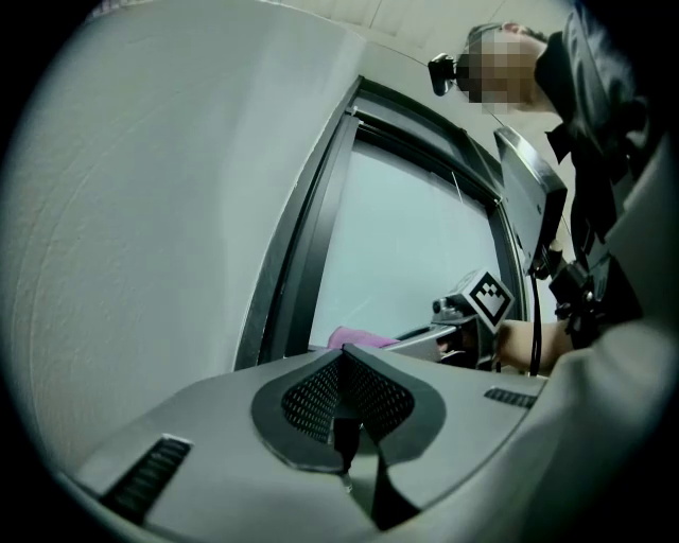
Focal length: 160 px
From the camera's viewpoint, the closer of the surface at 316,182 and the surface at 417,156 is the surface at 316,182.
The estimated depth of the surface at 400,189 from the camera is 0.509 m.
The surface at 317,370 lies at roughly 0.076 m from the camera.
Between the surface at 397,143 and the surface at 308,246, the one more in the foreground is the surface at 308,246.
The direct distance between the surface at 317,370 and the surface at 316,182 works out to 0.365 m.
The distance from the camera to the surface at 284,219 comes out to 0.265 m.
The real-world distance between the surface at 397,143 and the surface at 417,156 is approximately 0.104 m.
